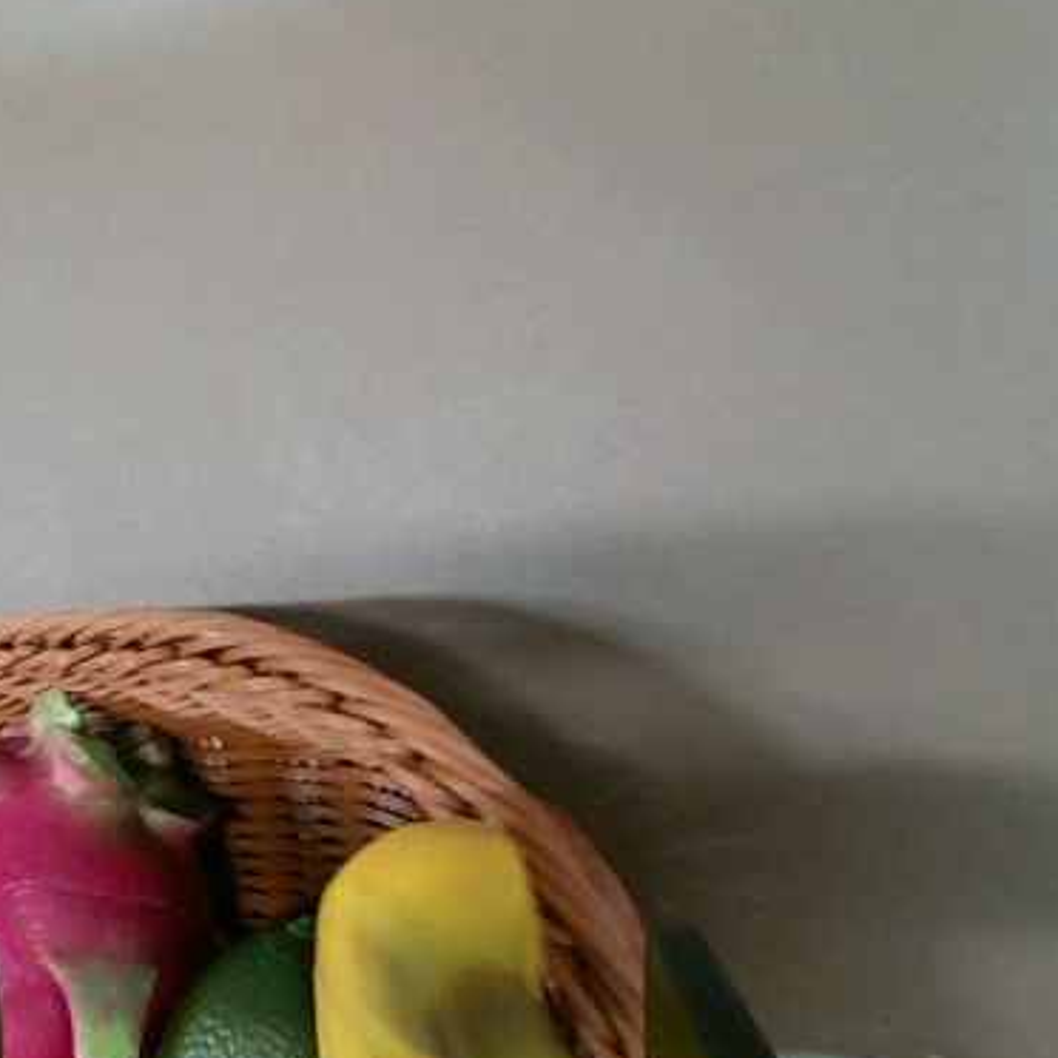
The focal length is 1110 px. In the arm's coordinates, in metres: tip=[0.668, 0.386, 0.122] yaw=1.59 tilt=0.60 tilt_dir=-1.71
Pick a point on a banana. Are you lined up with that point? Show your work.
Banana: at (430, 1039)
Where the gripper would land if lowered straight down: (360, 940)
Gap right in the image: about 0.023 m
Gap up in the image: about -0.003 m
Image right, in the arm's axes = (cos(yaw), sin(yaw)) = (cos(1.59), sin(1.59)) = (-0.019, 1.000)
Image up, in the arm's axes = (-sin(yaw), cos(yaw)) = (-1.000, -0.019)
Move = gap right * image right + gap up * image up = 0.023 * (-0.019, 1.000) + (-0.003) * (-1.000, -0.019) = (0.003, 0.023) m
New position = tip + move = (0.668, 0.386) + (0.003, 0.023) = (0.671, 0.409) m
Distance to move = sqrt(0.003^2 + 0.023^2) = 0.023 m
Lined up (within 0.02 m)? 0.023 >= 0.02, so no
